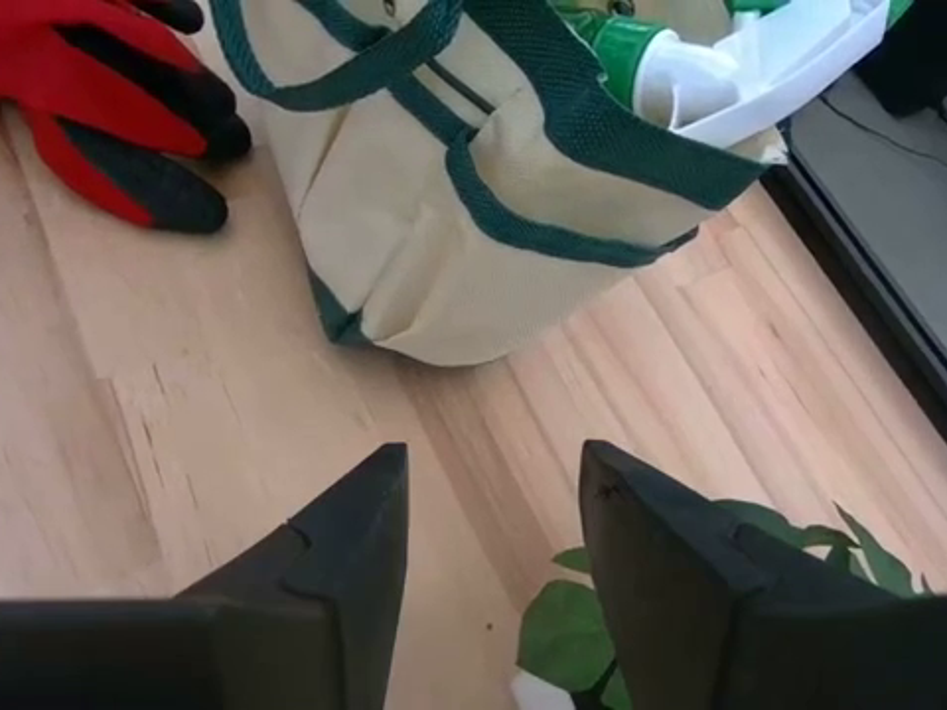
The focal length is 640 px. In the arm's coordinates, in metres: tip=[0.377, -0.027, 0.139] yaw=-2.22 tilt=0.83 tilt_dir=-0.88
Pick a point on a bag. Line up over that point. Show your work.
Bag: pixel (490, 190)
Going straight down, the gripper lands at: (369, 573)
Gap right in the picture ≈ 0.015 m
Gap up in the picture ≈ 0.096 m
Picture right, in the arm's axes = (cos(yaw), sin(yaw)) = (cos(-2.22), sin(-2.22)) = (-0.605, -0.797)
Picture up, in the arm's axes = (-sin(yaw), cos(yaw)) = (0.797, -0.605)
Move = gap right × picture right + gap up × picture up = 0.015 × (-0.605, -0.797) + 0.096 × (0.797, -0.605) = (0.067, -0.070) m
New position = tip + move = (0.377, -0.027) + (0.067, -0.070) = (0.444, -0.097) m
Distance to move = √(0.067² + (-0.070)²) = 0.097 m
Lined up before moving (within 0.02 m)? 0.097 ≥ 0.02, so no
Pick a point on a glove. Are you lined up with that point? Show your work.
Glove: pixel (121, 101)
Going straight down, the gripper lands at: (369, 573)
Gap right in the picture ≈ -0.112 m
Gap up in the picture ≈ 0.167 m
Picture right, in the arm's axes = (cos(yaw), sin(yaw)) = (cos(-2.22), sin(-2.22)) = (-0.605, -0.797)
Picture up, in the arm's axes = (-sin(yaw), cos(yaw)) = (0.797, -0.605)
Move = gap right × picture right + gap up × picture up = -0.112 × (-0.605, -0.797) + 0.167 × (0.797, -0.605) = (0.201, -0.012) m
New position = tip + move = (0.377, -0.027) + (0.201, -0.012) = (0.578, -0.039) m
Distance to move = √(0.201² + (-0.012)²) = 0.201 m
Lined up (within 0.02 m)? 0.201 ≥ 0.02, so no
